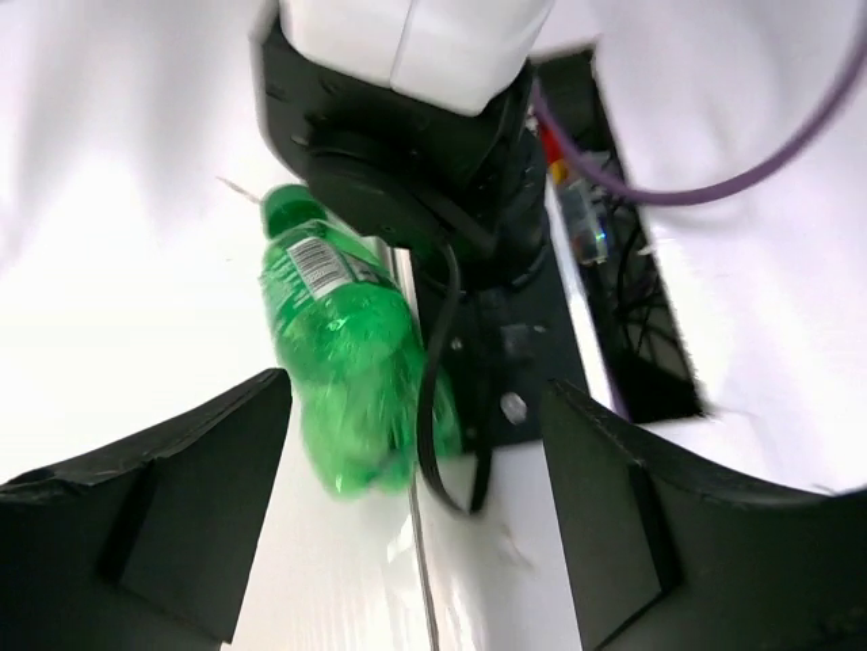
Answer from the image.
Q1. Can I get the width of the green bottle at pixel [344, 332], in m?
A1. Close to 0.06 m.

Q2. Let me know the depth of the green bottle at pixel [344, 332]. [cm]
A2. 20 cm from the camera.

